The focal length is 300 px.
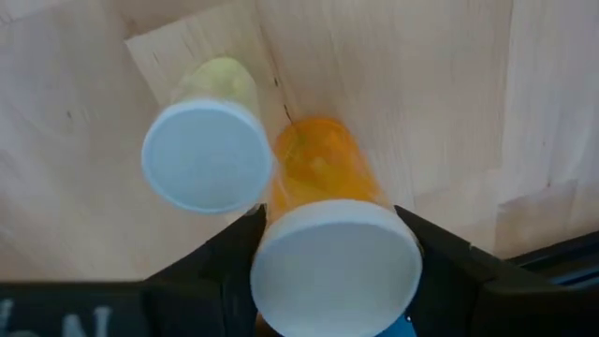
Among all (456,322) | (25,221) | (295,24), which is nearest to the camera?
(456,322)

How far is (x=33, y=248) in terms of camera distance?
14.0 cm

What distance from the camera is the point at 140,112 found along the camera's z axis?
4.54 inches

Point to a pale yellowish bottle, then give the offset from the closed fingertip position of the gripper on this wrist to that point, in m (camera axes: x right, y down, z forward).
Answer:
(208, 150), offset (-0.028, -0.022, -0.048)

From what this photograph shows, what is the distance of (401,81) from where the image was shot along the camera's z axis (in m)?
0.123

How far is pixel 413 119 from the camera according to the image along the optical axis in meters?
0.133

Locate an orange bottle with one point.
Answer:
(323, 187)

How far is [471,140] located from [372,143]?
0.161ft

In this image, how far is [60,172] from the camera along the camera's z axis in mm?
123

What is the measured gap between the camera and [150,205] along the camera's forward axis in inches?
5.36

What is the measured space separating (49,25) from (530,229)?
249 mm

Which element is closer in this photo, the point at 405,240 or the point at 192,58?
the point at 405,240

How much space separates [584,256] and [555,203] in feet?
0.155

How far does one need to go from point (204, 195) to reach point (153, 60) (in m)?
0.068

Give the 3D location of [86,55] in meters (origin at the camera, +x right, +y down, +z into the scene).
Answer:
(-0.072, -0.038, 0.103)

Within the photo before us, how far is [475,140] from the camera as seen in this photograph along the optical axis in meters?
0.142

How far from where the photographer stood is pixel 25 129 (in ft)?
0.370

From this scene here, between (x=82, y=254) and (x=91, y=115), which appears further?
(x=82, y=254)

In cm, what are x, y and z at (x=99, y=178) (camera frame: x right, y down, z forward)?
(-8.3, 0.5, 12.7)
